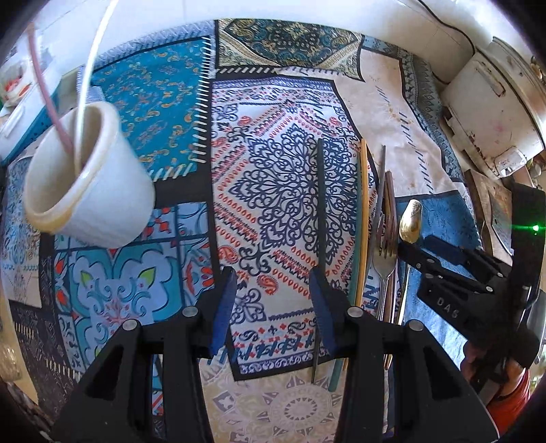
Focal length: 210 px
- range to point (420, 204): 189 mm
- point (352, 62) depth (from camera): 270 mm
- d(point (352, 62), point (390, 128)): 151 mm
